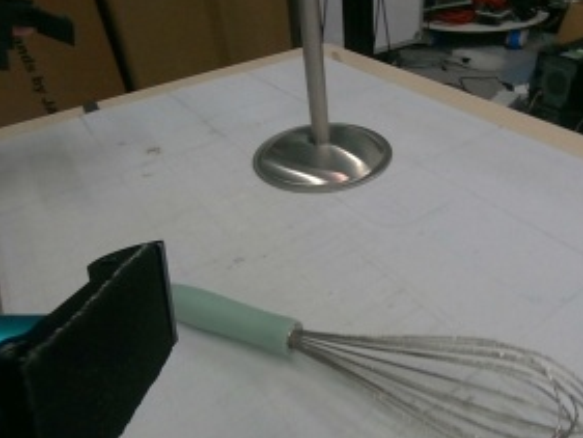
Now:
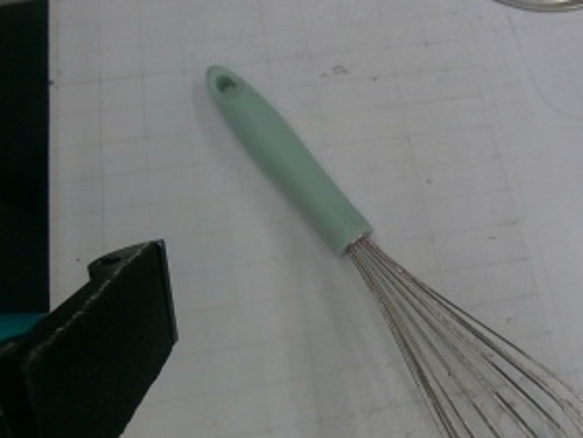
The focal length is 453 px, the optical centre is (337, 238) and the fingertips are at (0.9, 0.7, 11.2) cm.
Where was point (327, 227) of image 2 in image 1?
[267, 337]
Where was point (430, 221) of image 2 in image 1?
[343, 314]
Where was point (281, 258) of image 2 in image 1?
[243, 385]
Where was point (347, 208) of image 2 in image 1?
[276, 316]
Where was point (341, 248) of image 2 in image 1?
[284, 345]
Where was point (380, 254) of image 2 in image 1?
[318, 334]
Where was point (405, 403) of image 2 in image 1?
out of view
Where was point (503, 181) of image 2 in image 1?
[379, 273]
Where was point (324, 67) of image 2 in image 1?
[228, 263]
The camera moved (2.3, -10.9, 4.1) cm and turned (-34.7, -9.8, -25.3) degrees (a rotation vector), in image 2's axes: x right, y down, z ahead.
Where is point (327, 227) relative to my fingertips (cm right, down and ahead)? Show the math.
Same point in image 1: (267, 337)
Lens distortion: small
Without the rotation = (267, 337) rotated by (34.7, 9.8, 25.3) degrees = (369, 36)
Shift in y = 36 - 227 = -191 px
Pixels from centre = 36 - 238 = -202 px
Depth = (focal length × move down - pixels from centre × move ahead) / shift = (453 × (-10.9) - (-202) × 4.1) / (-191) = (-4937.7 - (-828.2)) / (-191) = -4109.5 / (-191) = 21.5 cm
Right of the camera = (x - centre x) × depth / focal length = (327 - 337) × 21.5 / 453 = -0.5 cm
Down from the camera = (y - centre y) × depth / focal length = (227 - 238) × 21.5 / 453 = -0.5 cm
Offset = (right, down, depth) - fingertips = (-0.5, -0.5, 21.5) - (0.9, 0.7, 11.2) = (-1.4, -1.2, 10.3) cm
Between the fingers? no
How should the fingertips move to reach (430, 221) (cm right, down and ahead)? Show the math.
Same point in image 1: (343, 314)
Lens distortion: small
Without the rotation = (343, 314) rotated by (34.7, 9.8, 25.3) degrees = (454, 47)
Shift in y = 47 - 221 = -174 px
Pixels from centre = 47 - 238 = -191 px
Depth = (focal length × move down - pixels from centre × move ahead) / shift = (453 × (-10.9) - (-191) × 4.1) / (-174) = (-4937.7 - (-783.1)) / (-174) = -4154.6 / (-174) = 23.9 cm
Right of the camera = (x - centre x) × depth / focal length = (430 - 337) × 23.9 / 453 = 4.9 cm
Down from the camera = (y - centre y) × depth / focal length = (221 - 238) × 23.9 / 453 = -0.9 cm
Offset = (right, down, depth) - fingertips = (4.9, -0.9, 23.9) - (0.9, 0.7, 11.2) = (4.0, -1.6, 12.7) cm
Between the fingers? no
